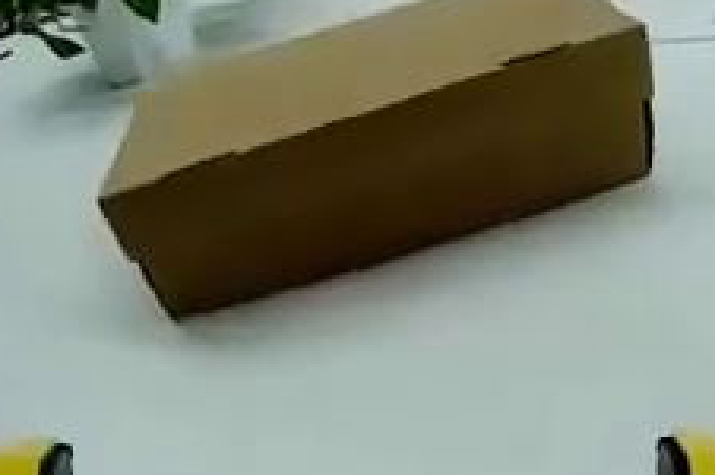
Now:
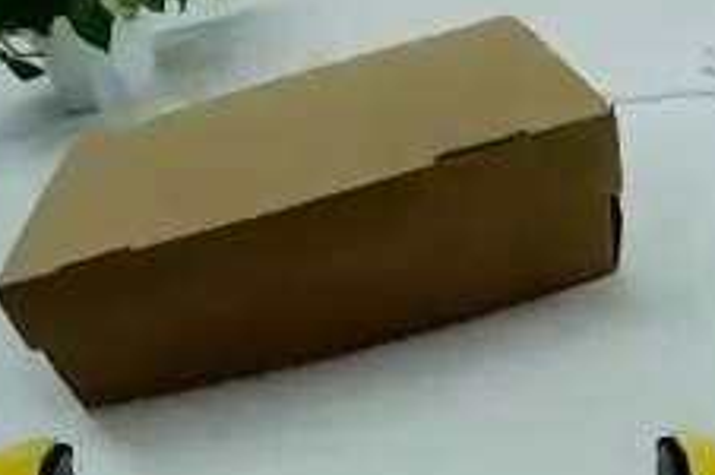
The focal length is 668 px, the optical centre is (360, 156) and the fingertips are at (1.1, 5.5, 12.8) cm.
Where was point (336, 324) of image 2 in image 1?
[395, 230]
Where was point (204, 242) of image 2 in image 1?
[299, 145]
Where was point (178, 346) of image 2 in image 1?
[265, 250]
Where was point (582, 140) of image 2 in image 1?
[618, 49]
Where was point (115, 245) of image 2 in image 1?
[219, 151]
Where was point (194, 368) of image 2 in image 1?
[272, 275]
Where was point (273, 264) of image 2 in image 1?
[357, 165]
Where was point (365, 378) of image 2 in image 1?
[422, 277]
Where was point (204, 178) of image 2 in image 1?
[290, 99]
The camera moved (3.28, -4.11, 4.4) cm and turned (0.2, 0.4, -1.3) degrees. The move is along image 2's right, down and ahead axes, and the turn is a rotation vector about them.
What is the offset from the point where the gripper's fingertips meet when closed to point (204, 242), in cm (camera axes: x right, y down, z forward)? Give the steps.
Same point in image 1: (299, 145)
Lens distortion: small
Corrected for the turn = (299, 145) rotated by (-0.2, -0.4, 1.3) degrees = (295, 146)
Shift in y = 146 - 242 = -96 px
Pixels from centre = 146 - 156 = -10 px
Depth = (focal length * move down - pixels from centre * move ahead) / shift = (668 * (-4.11) - (-10) * 4.4) / (-96) = (-2745.48 - (-44)) / (-96) = -2701.48 / (-96) = 28.1 cm
Right of the camera ≈ -6.8 cm
Down from the camera ≈ 3.7 cm
Offset = (right, down, depth) - fingertips = (-6.8, 3.7, 28.1) - (1.1, 5.5, 12.8) = (-7.9, -1.8, 15.3) cm
Would the fingertips close on that exact spot? no
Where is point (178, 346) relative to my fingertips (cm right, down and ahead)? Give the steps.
Same point in image 1: (265, 250)
Lens distortion: too large to triangulate
Depth ≈ 30.5 cm
Right of the camera ≈ -8.8 cm
Down from the camera ≈ 9.2 cm
Offset = (right, down, depth) - fingertips = (-8.8, 9.2, 30.5) - (1.1, 5.5, 12.8) = (-9.9, 3.7, 17.7) cm
Would the fingertips close on that exact spot? no
